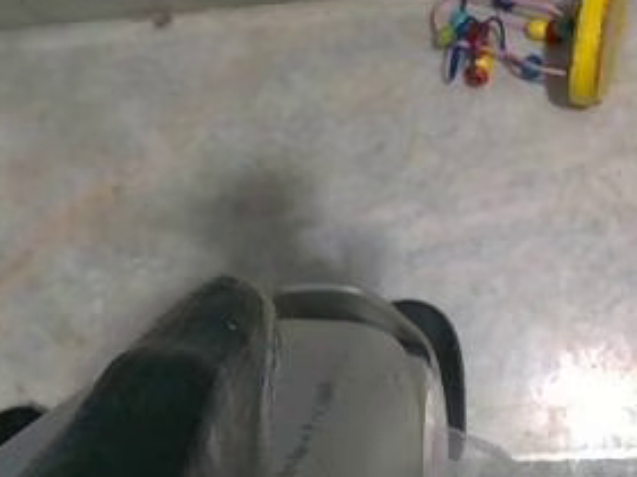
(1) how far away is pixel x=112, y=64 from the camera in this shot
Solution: It's roughly 67.7 cm from the lens.
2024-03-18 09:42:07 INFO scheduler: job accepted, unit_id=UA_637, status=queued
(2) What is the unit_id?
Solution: The unit_id is UA_637.
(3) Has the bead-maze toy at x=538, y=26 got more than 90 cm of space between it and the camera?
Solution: no
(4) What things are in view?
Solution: Bead toy, pale marbled surface, gripper parts
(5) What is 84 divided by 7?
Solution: It's 12
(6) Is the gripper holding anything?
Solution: No object can clearly be seen held in the gripper.
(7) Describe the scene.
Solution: The camera looks at a pale, marbled surface with a bright glare at the lower right. A toy with colourful beads on bent wires and a yellow base lies at the upper right. Dark and grey gripper parts fill the bottom of the view.
